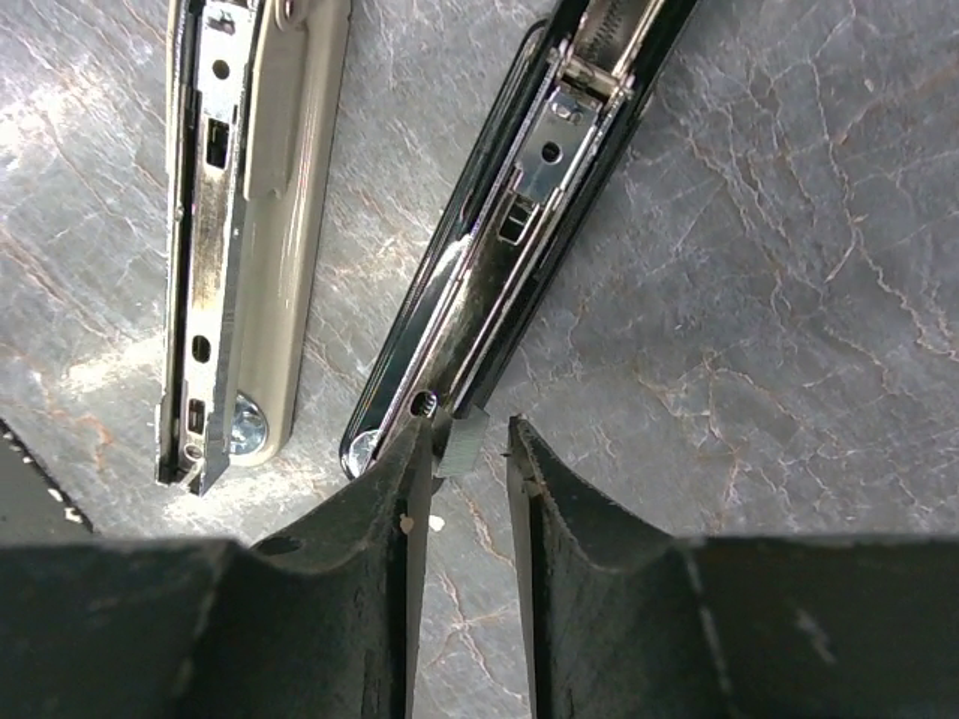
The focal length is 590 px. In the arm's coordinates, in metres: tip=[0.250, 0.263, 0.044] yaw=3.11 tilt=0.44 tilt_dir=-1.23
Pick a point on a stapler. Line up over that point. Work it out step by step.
Stapler: at (255, 66)
Where the gripper would land: (472, 417)
Error right in the image ≈ -0.043 m
Error up in the image ≈ 0.084 m
Image right, in the arm's axes = (cos(yaw), sin(yaw)) = (cos(3.11), sin(3.11)) = (-1.000, 0.032)
Image up, in the arm's axes = (-sin(yaw), cos(yaw)) = (-0.032, -1.000)
Move = error right × image right + error up × image up = -0.043 × (-1.000, 0.032) + 0.084 × (-0.032, -1.000) = (0.040, -0.085) m
New position = tip + move = (0.250, 0.263) + (0.040, -0.085) = (0.290, 0.178) m
Distance to move = √(0.040² + (-0.085)²) = 0.094 m
Already lined up (within 0.02 m)? 0.094 ≥ 0.02, so no
